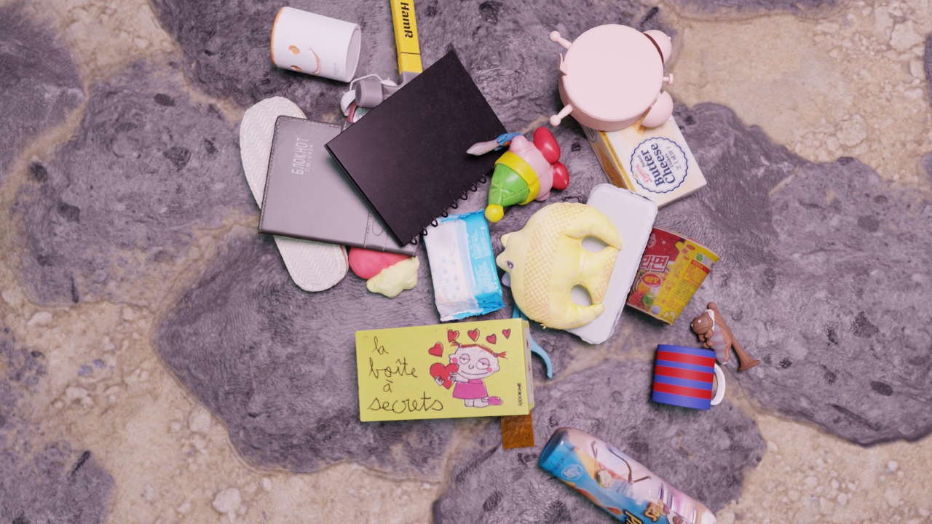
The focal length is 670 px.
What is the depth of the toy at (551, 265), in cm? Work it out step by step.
Edge pixels: (559, 202), (559, 329)
Actual size ≈ 16.4 cm
Size in the image = 329 − 202 = 127 px
Depth = focal length × actual size ÷ size in the image = 670 × 16.4 ÷ 127 = 86.5 cm
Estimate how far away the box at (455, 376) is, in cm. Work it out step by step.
Edge pixels: (356, 375), (531, 366)
Actual size ≈ 22.5 cm
Size in the image = √((531 − 356)² + (375 − 366)²) = 175 px
Depth = focal length × actual size ÷ size in the image = 670 × 22.5 ÷ 175 = 86.1 cm
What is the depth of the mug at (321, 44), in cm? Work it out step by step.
Edge pixels: (271, 34), (359, 54)
Actual size ≈ 12.7 cm
Size in the image = √((359 − 271)² + (54 − 34)²) = 90 px
Depth = focal length × actual size ÷ size in the image = 670 × 12.7 ÷ 90 = 94.5 cm
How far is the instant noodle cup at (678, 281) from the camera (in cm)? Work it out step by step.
Edge pixels: (688, 238), (652, 316)
Actual size ≈ 11.6 cm
Size in the image = √((688 − 652)² + (316 − 238)²) = 86 px
Depth = focal length × actual size ÷ size in the image = 670 × 11.6 ÷ 86 = 90.4 cm
